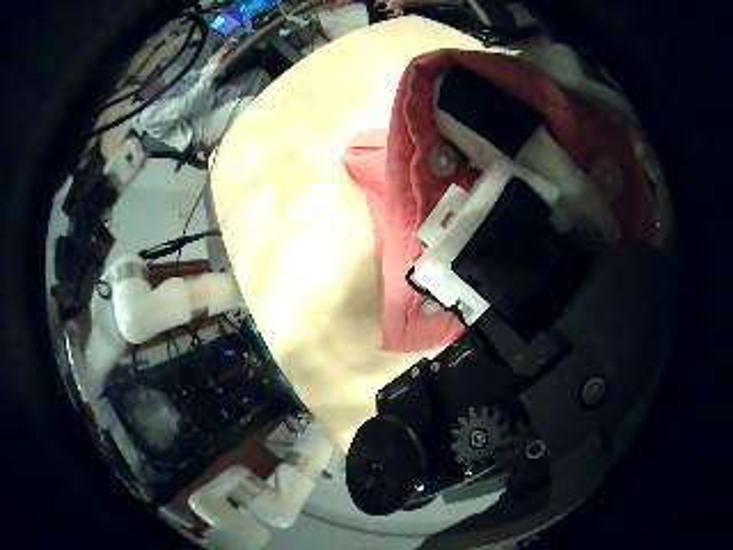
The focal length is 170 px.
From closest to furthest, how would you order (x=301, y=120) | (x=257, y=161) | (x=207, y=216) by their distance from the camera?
(x=301, y=120) < (x=257, y=161) < (x=207, y=216)

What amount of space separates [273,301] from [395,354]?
0.769 ft

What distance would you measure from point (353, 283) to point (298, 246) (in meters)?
0.11

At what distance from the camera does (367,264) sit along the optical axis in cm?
23.4

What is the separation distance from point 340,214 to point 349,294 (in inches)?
4.57

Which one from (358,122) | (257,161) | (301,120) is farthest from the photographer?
(257,161)

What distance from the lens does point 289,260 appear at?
0.28 metres

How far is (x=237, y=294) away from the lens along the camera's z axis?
1.144 ft

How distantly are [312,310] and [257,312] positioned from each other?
149 mm

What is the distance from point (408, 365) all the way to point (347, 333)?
0.345ft

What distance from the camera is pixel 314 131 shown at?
236 mm

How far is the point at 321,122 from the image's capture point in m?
0.23

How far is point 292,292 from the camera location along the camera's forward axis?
0.28m

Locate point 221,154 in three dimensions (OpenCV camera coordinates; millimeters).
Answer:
(-397, -328, 339)

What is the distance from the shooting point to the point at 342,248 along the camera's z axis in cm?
24.4

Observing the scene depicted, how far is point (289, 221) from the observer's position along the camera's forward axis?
27.0cm

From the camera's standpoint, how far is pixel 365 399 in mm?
263

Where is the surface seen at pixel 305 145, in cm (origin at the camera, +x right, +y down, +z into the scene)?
(-9.4, -21.1, 24.5)

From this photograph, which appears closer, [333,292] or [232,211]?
[333,292]

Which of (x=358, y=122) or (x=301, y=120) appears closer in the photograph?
(x=358, y=122)

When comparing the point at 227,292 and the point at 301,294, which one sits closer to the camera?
the point at 301,294

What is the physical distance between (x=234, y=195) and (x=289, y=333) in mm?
327

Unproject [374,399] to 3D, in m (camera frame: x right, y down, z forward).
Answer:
(0.023, 0.226, 0.256)
